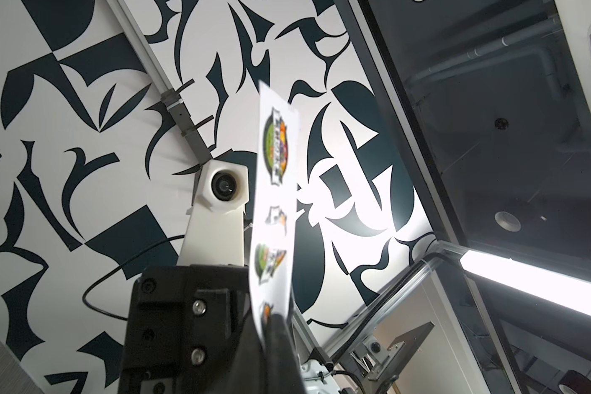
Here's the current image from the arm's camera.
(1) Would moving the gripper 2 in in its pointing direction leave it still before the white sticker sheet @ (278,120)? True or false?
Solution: false
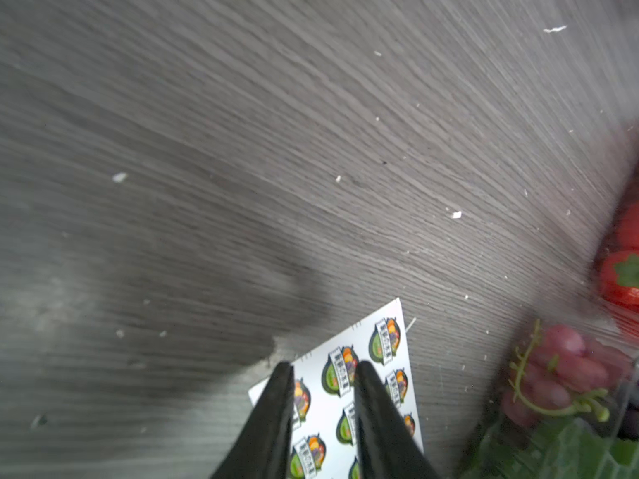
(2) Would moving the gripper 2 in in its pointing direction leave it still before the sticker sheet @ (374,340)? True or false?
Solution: false
